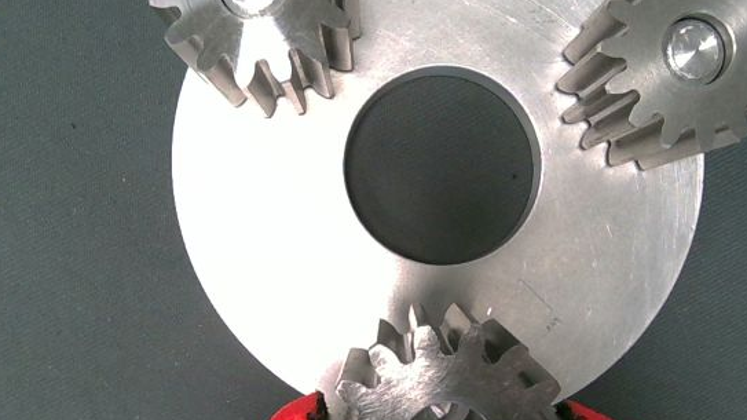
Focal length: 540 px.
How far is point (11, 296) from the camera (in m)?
0.137
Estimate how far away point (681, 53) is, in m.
0.109
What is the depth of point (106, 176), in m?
0.136
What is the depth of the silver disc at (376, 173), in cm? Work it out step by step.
Physical size ≈ 13.5 cm
Opposite edges: (174, 173), (702, 173)
Apparent size = 702 − 174 = 528 px
Distance from the camera = focal length × physical size ÷ apparent size = 540 × 13.5 ÷ 528 = 13.8 cm
